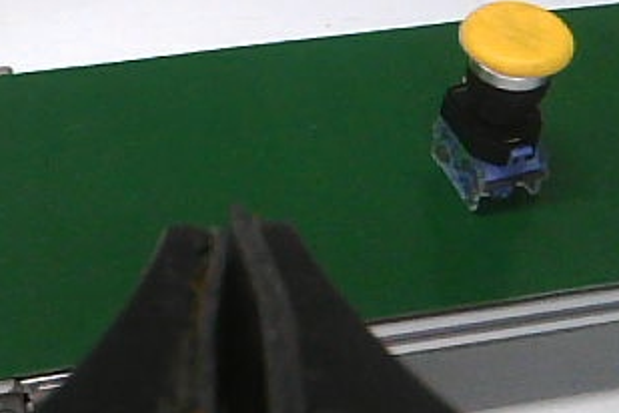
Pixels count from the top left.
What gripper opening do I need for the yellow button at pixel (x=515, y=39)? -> Probably around 3.7 cm.
